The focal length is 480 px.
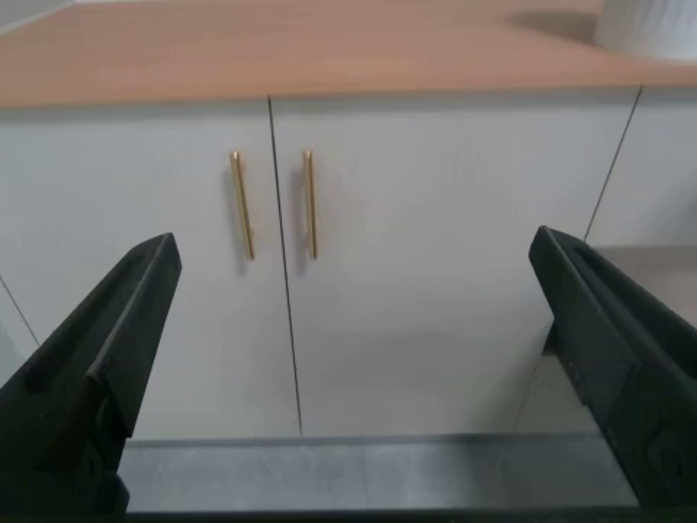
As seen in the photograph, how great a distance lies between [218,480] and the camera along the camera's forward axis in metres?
0.95

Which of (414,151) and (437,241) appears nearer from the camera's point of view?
(414,151)

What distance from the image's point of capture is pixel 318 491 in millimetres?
940

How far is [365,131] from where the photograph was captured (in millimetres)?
538

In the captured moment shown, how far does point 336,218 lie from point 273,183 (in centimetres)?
9.2

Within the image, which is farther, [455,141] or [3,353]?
[3,353]

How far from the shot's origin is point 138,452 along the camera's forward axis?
3.201 feet

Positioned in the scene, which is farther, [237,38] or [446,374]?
[446,374]

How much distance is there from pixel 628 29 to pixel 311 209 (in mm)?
398

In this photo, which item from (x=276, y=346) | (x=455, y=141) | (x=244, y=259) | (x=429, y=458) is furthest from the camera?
(x=429, y=458)

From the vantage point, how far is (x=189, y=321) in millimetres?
708

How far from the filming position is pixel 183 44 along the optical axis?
0.63 m

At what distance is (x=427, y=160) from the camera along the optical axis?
56.7 cm

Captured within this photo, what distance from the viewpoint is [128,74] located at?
51.3cm

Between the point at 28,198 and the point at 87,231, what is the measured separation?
77 millimetres

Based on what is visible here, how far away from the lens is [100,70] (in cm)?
53.1

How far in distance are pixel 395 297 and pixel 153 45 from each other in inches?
18.88

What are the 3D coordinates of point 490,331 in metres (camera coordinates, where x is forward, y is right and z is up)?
(0.761, 0.223, -0.111)

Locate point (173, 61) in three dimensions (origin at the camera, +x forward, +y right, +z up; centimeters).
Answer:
(55.0, -20.5, 23.5)

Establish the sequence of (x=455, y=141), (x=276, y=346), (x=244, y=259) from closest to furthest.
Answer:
(x=455, y=141)
(x=244, y=259)
(x=276, y=346)

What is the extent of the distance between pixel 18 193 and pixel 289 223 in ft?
1.10

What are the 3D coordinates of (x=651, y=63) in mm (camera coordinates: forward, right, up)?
(523, 323, 212)

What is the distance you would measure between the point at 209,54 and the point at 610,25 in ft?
1.54
